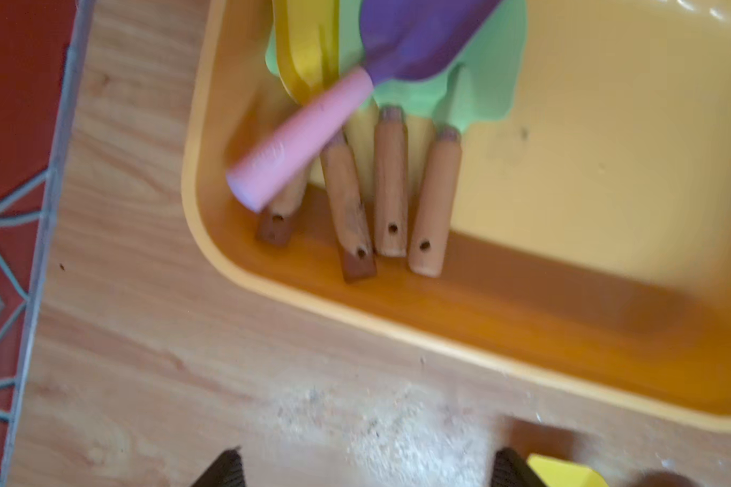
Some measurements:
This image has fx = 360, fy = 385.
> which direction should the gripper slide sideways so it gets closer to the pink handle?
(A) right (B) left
B
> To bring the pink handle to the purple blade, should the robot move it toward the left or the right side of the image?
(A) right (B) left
A
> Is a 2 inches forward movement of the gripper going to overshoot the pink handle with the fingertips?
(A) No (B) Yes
A
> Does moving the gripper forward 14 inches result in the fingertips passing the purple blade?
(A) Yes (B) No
A
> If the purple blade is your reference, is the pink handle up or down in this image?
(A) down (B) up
A
